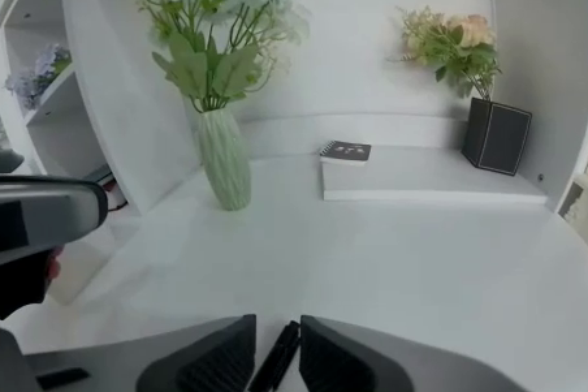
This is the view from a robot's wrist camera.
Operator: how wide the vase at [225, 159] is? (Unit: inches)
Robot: About 2.1in, judging by the image.
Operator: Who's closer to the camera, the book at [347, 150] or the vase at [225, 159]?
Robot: That's the vase.
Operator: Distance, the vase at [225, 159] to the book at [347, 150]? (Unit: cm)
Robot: About 23.1cm apart.
